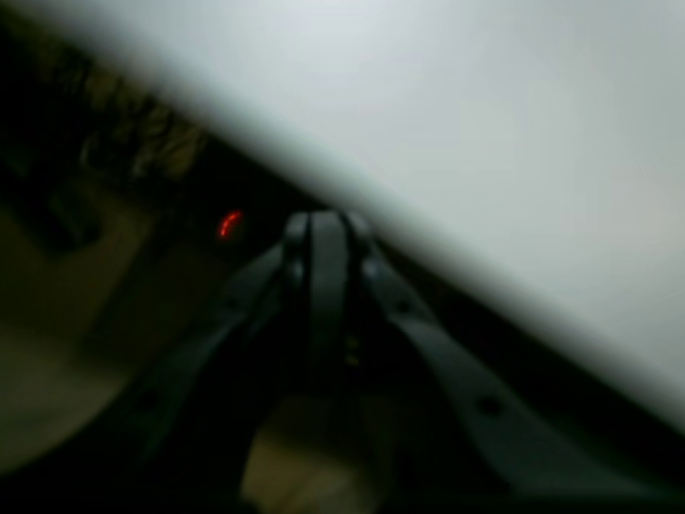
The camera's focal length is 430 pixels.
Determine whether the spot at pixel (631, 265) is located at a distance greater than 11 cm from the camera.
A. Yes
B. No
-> A
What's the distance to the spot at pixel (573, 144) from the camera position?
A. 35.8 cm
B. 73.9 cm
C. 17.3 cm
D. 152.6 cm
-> C
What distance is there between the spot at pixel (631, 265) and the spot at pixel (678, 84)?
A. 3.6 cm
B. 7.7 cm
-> B
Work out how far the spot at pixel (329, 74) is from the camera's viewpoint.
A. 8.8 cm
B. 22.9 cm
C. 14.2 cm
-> C
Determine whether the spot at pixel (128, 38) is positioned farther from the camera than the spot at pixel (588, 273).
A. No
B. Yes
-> A
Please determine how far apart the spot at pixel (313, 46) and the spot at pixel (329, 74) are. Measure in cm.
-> 1.0 cm
